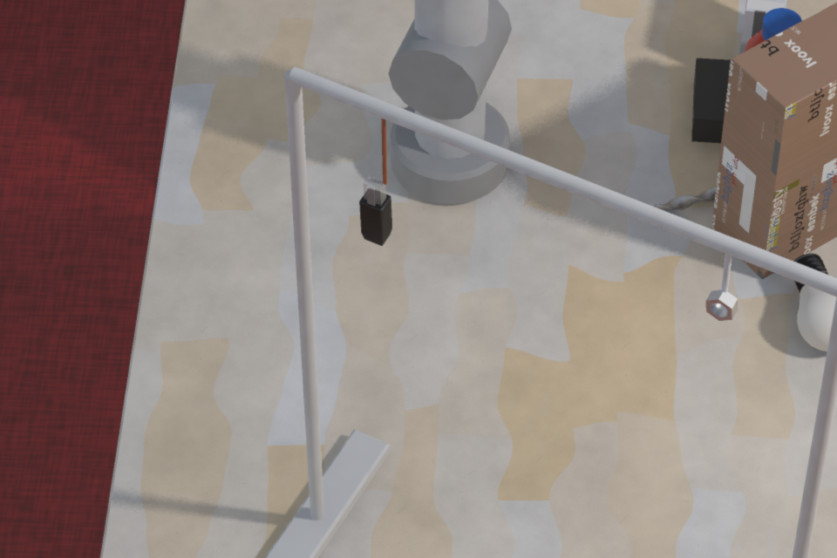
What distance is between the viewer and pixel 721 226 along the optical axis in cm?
216.0

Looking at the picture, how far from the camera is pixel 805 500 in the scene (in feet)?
5.531

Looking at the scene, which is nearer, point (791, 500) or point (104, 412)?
point (791, 500)

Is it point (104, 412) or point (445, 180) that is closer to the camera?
point (445, 180)

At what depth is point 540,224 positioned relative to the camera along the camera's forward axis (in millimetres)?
2182

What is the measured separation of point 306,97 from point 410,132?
0.382 ft

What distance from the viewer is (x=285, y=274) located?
7.056 ft

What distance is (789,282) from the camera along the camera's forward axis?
84.36 inches

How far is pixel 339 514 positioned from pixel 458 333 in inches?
7.65

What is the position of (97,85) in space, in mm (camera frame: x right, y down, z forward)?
(-378, -227, 3311)

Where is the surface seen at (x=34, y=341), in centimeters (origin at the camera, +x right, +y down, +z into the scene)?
(-41.8, 6.8, 306.2)

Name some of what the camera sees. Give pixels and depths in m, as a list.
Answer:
- block [710, 99]: 2.231 m
- bulb [814, 307]: 2.071 m

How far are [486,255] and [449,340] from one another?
0.088 m

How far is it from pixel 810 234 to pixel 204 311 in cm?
46.4

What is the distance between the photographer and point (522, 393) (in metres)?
2.075

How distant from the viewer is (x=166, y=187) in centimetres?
220.9

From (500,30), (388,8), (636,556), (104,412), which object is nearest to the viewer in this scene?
(636,556)

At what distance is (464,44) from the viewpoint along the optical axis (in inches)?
82.16
